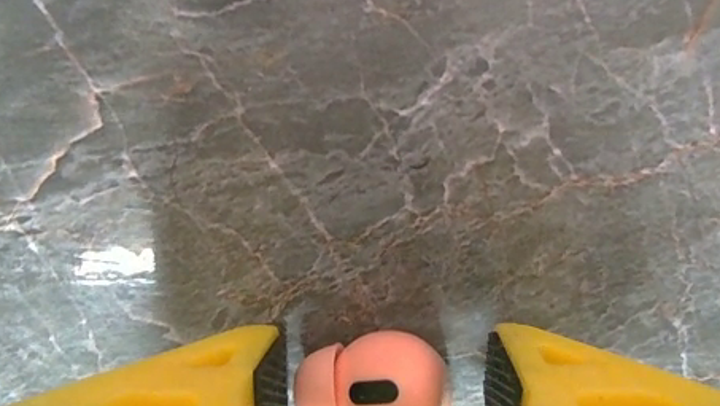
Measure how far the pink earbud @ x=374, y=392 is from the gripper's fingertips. 8 millimeters
